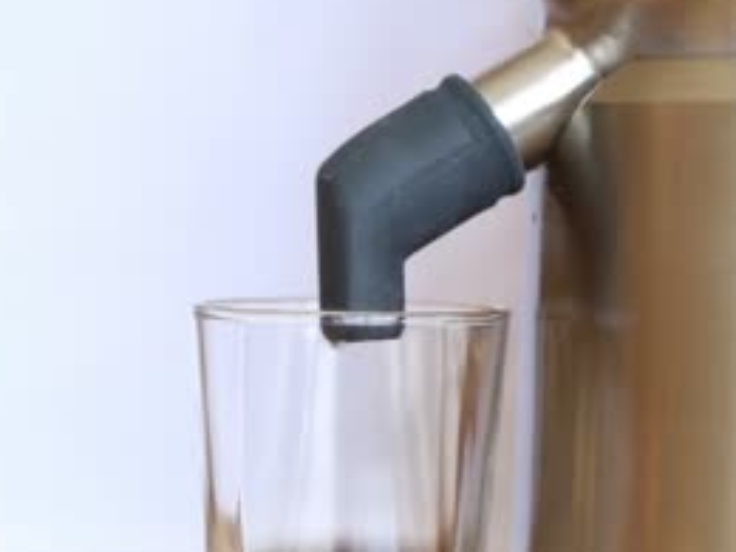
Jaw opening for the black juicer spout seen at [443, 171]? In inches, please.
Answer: Just about 1.2 inches.
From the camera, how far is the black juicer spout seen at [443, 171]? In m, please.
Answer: The depth is 0.868 meters.
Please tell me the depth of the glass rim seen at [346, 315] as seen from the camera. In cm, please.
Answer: The glass rim seen at [346, 315] sits about 86.2 centimeters away.
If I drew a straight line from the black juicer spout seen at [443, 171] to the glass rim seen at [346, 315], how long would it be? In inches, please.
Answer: Roughly 1.6 inches.
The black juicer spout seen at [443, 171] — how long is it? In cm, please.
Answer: Roughly 9.1 centimeters.
